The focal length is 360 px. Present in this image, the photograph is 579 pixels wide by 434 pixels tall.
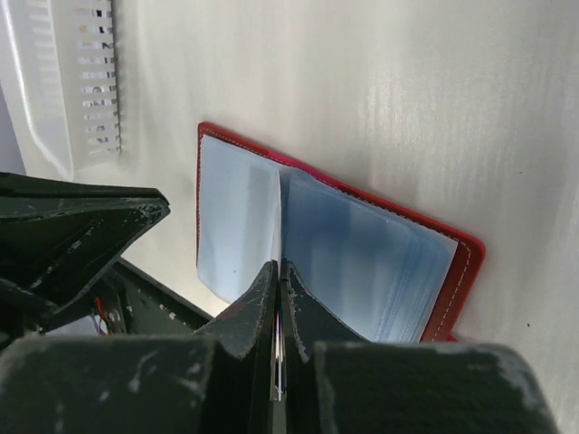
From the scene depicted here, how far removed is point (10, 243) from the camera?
0.166m

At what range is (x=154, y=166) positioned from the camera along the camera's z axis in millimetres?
256

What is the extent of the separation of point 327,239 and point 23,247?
0.485 ft

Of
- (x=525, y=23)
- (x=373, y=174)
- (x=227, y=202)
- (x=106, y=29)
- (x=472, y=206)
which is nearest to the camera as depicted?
(x=525, y=23)

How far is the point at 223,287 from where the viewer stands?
0.218 meters

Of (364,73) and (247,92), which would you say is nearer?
(364,73)

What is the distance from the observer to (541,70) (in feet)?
0.300

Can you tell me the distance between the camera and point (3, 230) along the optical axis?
15.9 centimetres

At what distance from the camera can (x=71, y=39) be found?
21.9cm

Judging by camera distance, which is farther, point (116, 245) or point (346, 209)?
point (116, 245)

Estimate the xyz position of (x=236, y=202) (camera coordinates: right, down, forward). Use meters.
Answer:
(-0.028, -0.009, 0.188)

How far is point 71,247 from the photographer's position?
18.3 centimetres

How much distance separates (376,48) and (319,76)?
0.085ft

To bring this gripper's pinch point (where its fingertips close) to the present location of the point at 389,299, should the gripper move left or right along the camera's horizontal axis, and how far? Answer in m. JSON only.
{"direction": "right", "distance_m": 0.044}

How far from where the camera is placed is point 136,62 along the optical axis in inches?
9.22

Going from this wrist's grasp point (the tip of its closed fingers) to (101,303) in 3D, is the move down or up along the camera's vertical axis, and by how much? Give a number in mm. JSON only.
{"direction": "down", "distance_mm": 78}

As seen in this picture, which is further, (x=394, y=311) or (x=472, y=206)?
(x=394, y=311)

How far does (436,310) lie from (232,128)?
0.129 metres

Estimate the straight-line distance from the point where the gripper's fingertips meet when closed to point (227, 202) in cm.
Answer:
6.2

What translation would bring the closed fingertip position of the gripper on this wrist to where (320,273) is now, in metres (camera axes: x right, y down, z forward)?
(0.018, 0.004, 0.014)

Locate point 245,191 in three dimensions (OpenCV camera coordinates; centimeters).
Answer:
(-2.2, -1.5, 18.1)

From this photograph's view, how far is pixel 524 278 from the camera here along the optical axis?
10.8 cm

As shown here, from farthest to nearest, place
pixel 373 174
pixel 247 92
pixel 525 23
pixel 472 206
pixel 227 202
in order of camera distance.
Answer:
pixel 227 202, pixel 247 92, pixel 373 174, pixel 472 206, pixel 525 23

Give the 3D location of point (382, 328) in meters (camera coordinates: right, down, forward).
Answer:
(0.039, 0.045, 0.148)

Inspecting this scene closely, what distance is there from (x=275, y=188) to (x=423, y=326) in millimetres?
86

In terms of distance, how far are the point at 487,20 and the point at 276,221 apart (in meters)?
0.111

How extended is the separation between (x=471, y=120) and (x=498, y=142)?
1.0cm
